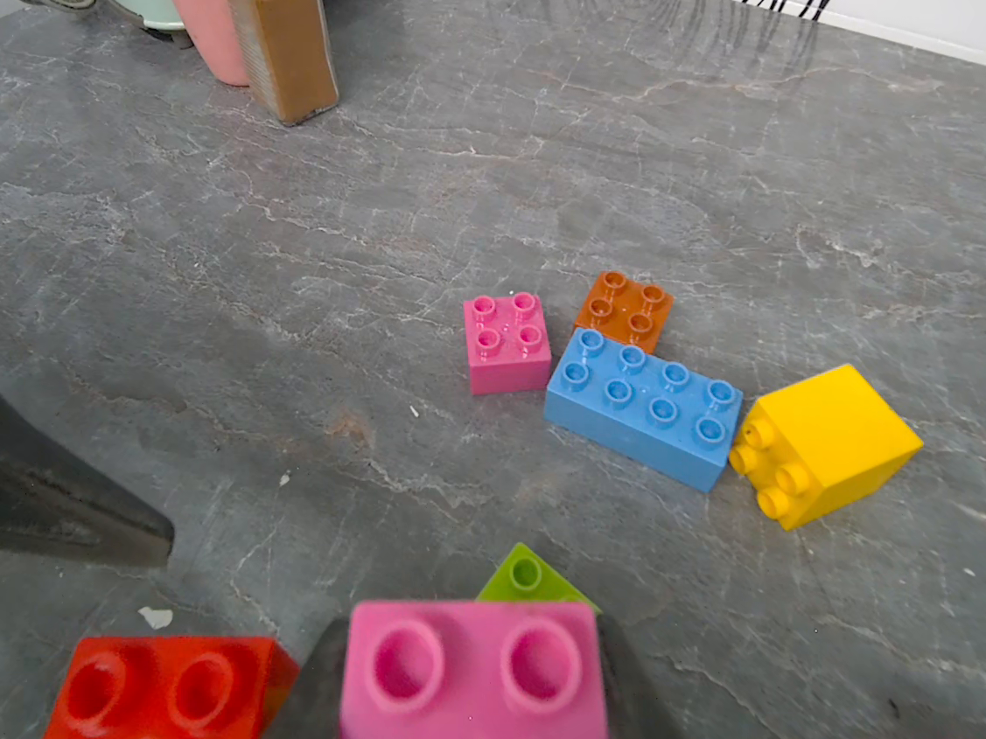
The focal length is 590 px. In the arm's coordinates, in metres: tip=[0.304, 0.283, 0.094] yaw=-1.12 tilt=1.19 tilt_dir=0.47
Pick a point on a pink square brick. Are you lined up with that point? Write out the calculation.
Pink square brick: pixel (473, 689)
Spot straight below the gripper: (472, 647)
Offset right in the image ~ 0.001 m
Offset up in the image ~ -0.010 m
Image right, in the arm's axes = (cos(yaw), sin(yaw)) = (cos(-1.12), sin(-1.12)) = (0.436, -0.900)
Image up, in the arm's axes = (-sin(yaw), cos(yaw)) = (0.900, 0.436)
Move = offset right * image right + offset up * image up = 0.001 * (0.436, -0.900) + (-0.010) * (0.900, 0.436) = (-0.009, -0.005) m
Goal = tip + move = (0.304, 0.283) + (-0.009, -0.005) = (0.295, 0.278) m
Distance to move = sqrt((-0.009)**2 + (-0.005)**2) = 0.010 m
Lined up (within 0.02 m)? 0.010 < 0.02, so yes
